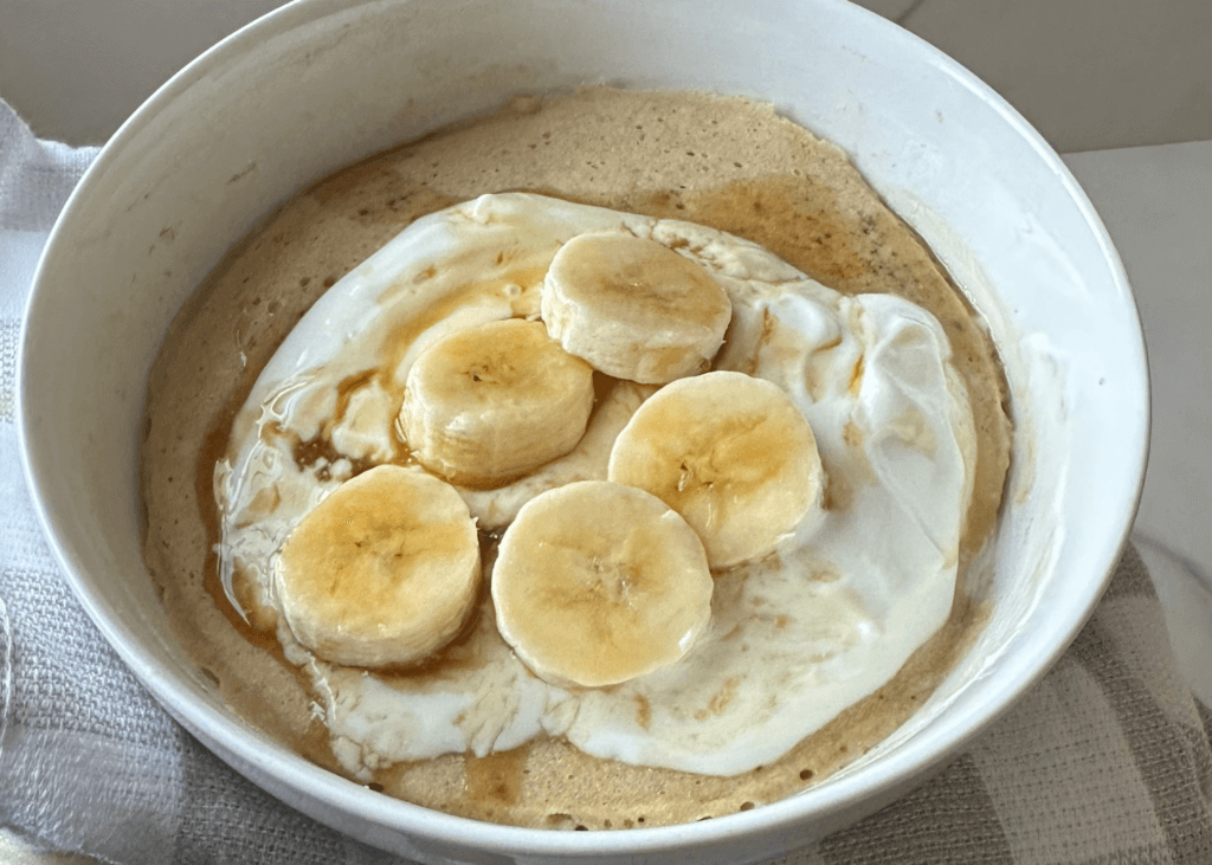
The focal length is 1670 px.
1. The creamy yogurt swirl: how wide in cm?
approx. 10.8 cm
2. Work out how far the banana slice @ (599,586) is from the camera's viewpoint. I need it in cm.
approx. 22.8 cm
3. How broad is the banana slice @ (599,586) in cm?
approx. 3.0 cm
4. What distance is the creamy yogurt swirl from the camera at in cm?
approx. 23.8 cm
